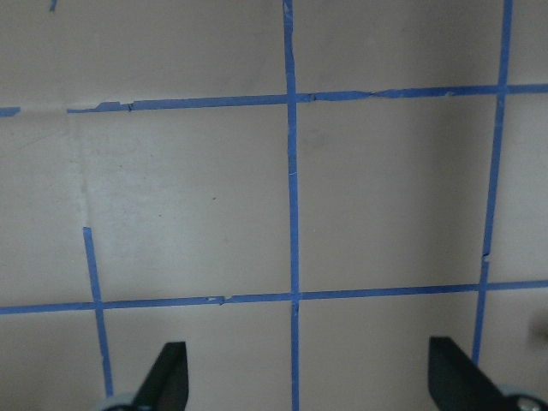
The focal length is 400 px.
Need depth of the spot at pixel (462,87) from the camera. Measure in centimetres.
approximately 44.8 centimetres
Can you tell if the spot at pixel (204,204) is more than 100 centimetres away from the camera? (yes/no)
no
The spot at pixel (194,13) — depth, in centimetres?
approximately 42.3 centimetres
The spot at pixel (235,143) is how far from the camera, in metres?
approximately 0.456 metres
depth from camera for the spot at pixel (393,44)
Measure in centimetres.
approximately 43.5 centimetres
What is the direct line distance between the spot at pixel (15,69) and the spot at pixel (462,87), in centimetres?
approximately 49.4 centimetres
